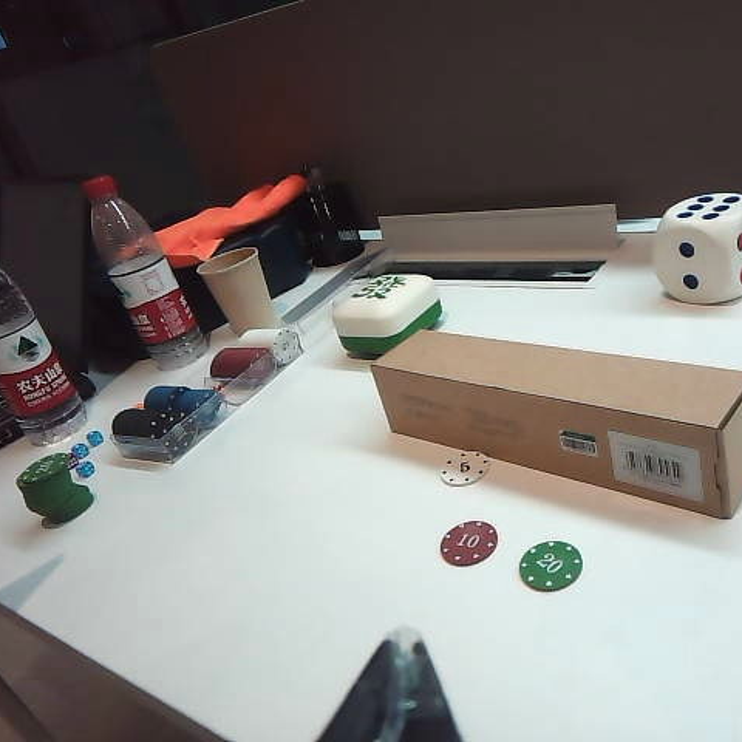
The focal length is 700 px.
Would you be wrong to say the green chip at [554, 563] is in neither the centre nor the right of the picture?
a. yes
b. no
a.
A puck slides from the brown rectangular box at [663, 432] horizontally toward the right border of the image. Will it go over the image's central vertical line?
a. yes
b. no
b.
